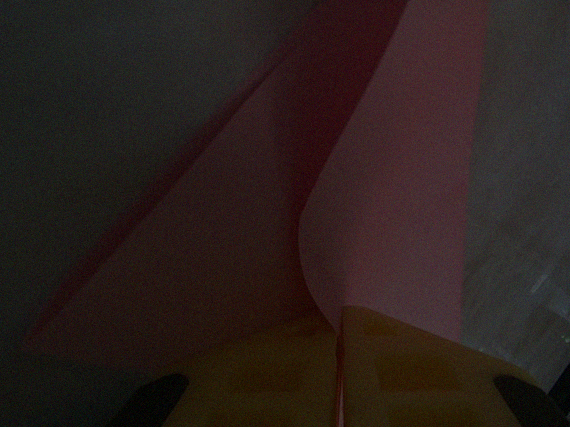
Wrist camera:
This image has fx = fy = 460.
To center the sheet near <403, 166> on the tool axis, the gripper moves 1.1 cm right and 3.4 cm up.
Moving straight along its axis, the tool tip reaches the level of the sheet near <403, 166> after 0.6 cm.
